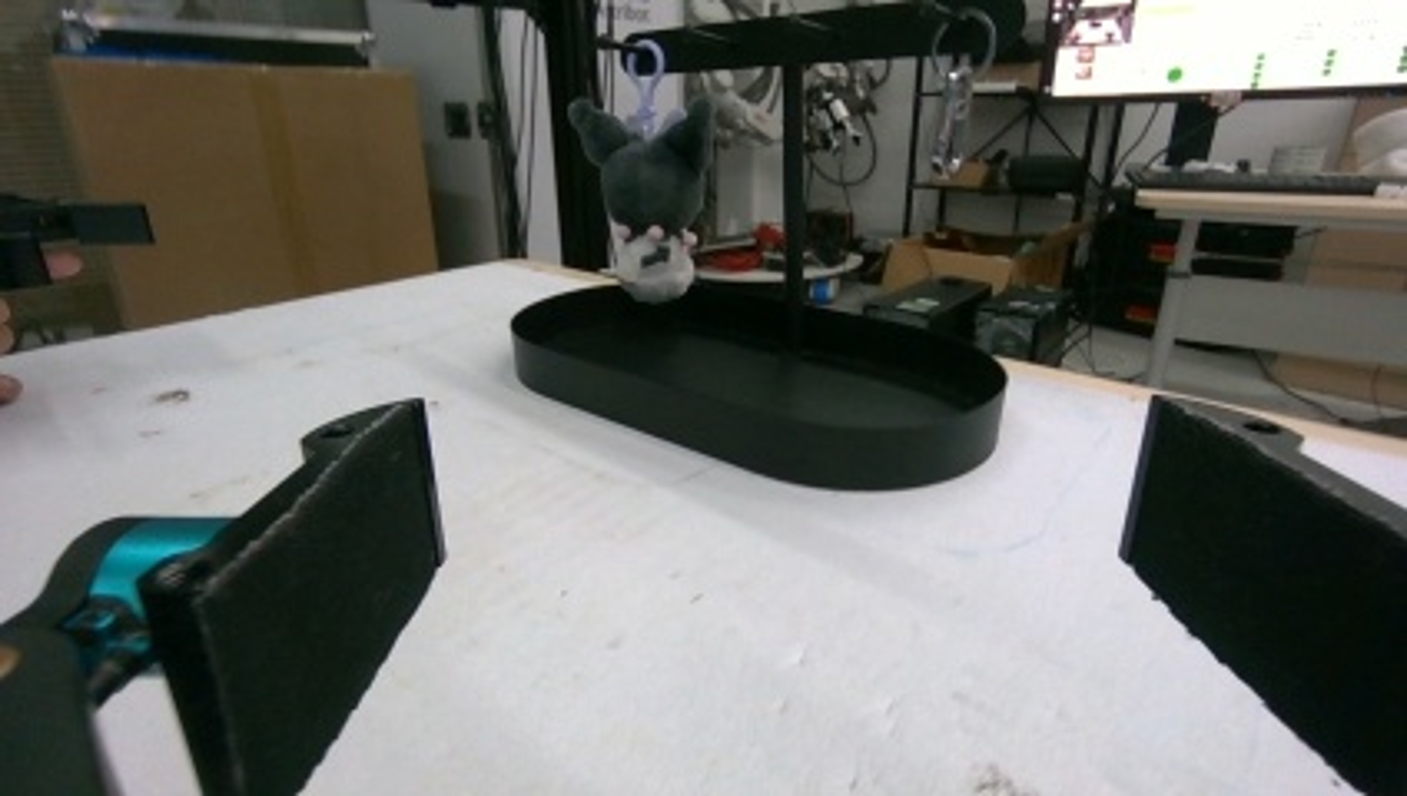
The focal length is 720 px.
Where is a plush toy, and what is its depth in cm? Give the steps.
Location: (652, 164)
Opposite edges: (641, 132), (645, 301)
Apparent size = sqrt((645 - 641)^2 + (301 - 132)^2) = 169 px
True size: about 10.5 cm
Distance from the camera = focal length * true size / apparent size = 720 * 10.5 / 169 = 44.7 cm
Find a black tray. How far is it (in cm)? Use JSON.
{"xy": [847, 436], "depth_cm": 29.5}
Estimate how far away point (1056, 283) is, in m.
2.69
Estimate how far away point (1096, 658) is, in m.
0.21
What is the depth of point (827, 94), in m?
3.06
